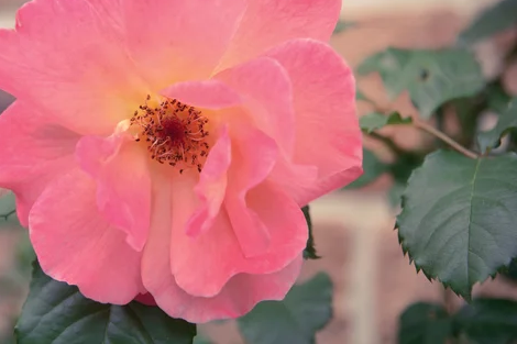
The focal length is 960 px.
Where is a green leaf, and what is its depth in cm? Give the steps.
Position in the image: (427, 75)
Edges: (358, 68), (484, 81)
Size in the image = sqrt((484 - 358)^2 + (81 - 68)^2) = 127 px
Physical size ≈ 3.9 cm
Depth = focal length * physical size / size in the image = 960 * 3.9 / 127 = 29.5 cm
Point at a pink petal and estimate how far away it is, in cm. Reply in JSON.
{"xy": [65, 66], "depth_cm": 21.8}
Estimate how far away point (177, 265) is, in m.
0.22
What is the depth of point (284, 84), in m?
0.20
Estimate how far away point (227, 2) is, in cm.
21.2
